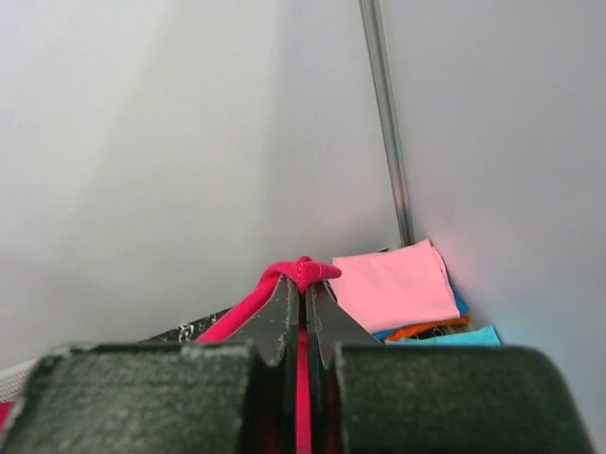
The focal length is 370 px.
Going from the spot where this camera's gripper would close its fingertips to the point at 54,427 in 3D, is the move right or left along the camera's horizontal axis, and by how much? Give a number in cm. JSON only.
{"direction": "left", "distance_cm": 1.9}

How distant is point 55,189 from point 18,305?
1.112 ft

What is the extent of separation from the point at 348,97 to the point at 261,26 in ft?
0.708

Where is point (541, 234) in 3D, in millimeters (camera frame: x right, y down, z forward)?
(289, 4, 452)

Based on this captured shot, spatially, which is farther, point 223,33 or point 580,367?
point 223,33

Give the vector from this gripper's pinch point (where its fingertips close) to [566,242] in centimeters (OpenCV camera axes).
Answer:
(29.4, -0.6, 26.4)

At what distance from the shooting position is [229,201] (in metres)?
0.826

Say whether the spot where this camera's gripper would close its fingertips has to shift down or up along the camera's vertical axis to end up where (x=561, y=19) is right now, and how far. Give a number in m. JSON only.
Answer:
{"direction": "up", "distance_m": 0.204}

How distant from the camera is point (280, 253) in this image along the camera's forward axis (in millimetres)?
943

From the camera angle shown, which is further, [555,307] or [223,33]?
[223,33]

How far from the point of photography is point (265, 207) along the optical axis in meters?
0.855

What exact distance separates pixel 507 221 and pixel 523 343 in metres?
0.222

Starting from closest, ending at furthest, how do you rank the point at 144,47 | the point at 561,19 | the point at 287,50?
1. the point at 561,19
2. the point at 144,47
3. the point at 287,50

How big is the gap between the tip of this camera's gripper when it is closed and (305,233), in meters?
0.775

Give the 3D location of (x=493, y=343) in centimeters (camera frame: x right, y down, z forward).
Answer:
(35.4, 21.3, 69.6)

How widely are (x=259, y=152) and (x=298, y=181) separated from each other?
0.370 ft

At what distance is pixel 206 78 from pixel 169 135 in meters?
0.131

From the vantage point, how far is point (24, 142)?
66.0cm

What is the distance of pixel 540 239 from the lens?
45.8cm

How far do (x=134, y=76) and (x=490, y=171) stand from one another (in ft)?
1.972

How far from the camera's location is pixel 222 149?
75.4 cm

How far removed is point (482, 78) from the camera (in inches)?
17.88

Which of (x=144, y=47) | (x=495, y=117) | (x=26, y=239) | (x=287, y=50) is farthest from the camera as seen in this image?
(x=26, y=239)

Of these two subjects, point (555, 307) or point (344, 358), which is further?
point (555, 307)

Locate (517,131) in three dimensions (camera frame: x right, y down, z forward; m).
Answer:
(0.245, -0.115, 0.427)

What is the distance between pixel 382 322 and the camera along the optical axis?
77.3 cm

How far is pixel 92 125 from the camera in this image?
671 millimetres
